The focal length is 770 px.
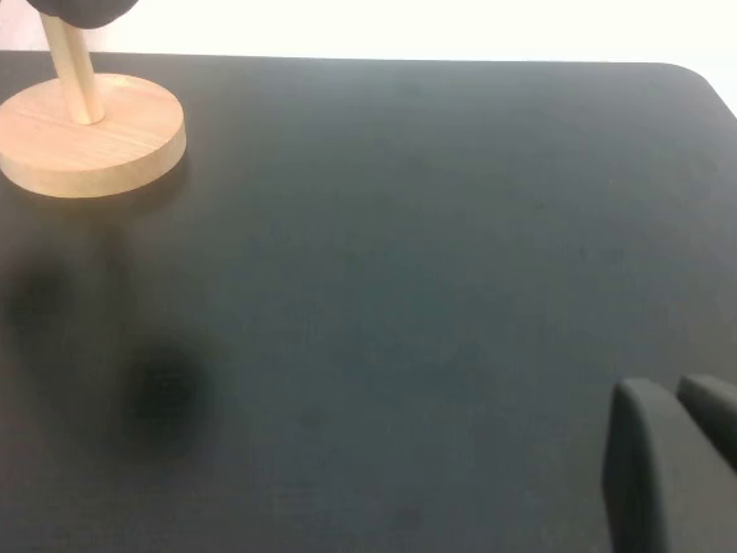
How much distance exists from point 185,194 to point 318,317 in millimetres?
133

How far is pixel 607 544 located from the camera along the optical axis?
28.3 cm

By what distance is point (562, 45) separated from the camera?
63.1 centimetres

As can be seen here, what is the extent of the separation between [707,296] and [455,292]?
13.1 centimetres

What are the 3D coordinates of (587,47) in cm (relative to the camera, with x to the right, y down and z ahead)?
(17.8, -18.7, 63.4)

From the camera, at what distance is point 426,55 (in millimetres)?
632

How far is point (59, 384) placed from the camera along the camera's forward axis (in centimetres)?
33.1

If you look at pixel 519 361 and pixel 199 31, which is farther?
pixel 199 31

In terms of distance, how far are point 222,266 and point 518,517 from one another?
7.70 inches

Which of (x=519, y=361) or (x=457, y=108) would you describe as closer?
(x=519, y=361)

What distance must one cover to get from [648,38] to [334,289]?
39.9 centimetres

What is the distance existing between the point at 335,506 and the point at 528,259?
0.186 metres

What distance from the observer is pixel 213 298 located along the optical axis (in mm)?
379

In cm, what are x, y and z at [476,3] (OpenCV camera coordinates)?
(8.4, -21.4, 60.8)

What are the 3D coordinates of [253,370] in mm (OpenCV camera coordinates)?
(-51, 42, 341)

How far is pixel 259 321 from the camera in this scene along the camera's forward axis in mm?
366

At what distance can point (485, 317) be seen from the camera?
1.231 feet

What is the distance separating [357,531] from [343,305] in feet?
0.412

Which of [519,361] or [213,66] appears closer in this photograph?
[519,361]

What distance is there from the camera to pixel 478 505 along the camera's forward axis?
29.3 centimetres

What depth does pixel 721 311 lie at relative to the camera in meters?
0.390
